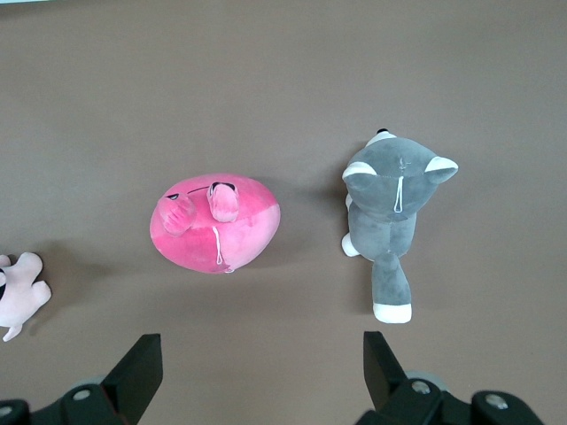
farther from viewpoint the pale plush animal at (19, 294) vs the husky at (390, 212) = the pale plush animal
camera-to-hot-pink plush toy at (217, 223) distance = 431 mm
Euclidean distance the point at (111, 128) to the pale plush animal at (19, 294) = 309 mm
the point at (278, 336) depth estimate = 596 mm
